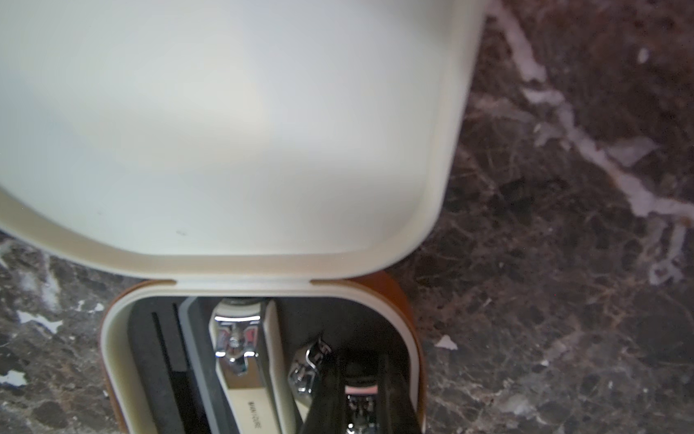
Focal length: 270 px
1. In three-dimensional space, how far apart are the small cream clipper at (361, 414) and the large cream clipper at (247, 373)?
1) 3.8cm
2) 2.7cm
1)
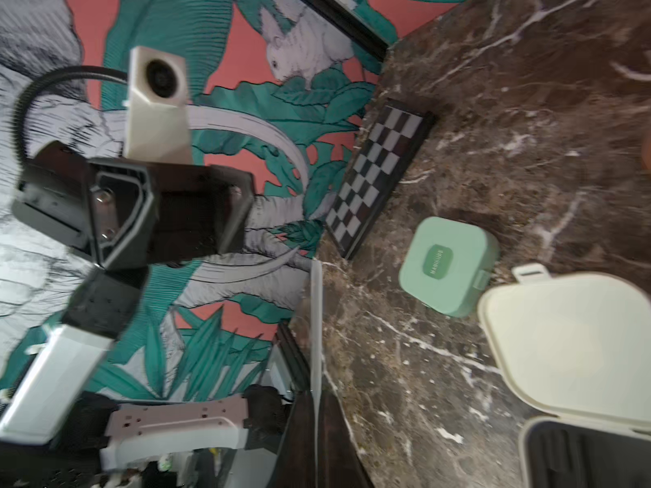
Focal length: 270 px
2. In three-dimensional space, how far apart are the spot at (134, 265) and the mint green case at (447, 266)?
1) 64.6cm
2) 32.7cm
2)
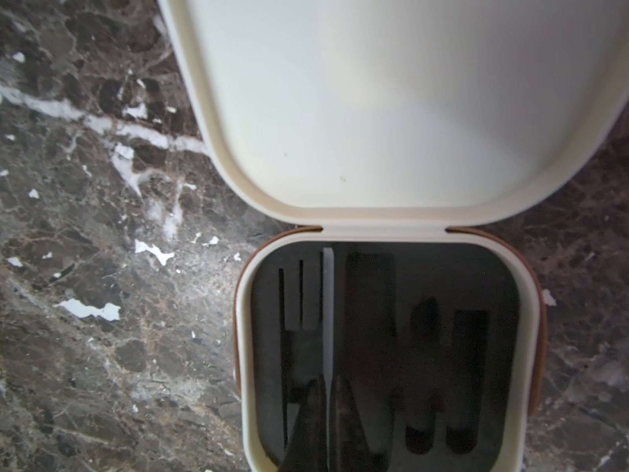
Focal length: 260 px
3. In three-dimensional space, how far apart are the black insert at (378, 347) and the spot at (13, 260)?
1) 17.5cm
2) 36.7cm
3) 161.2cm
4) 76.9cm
1)
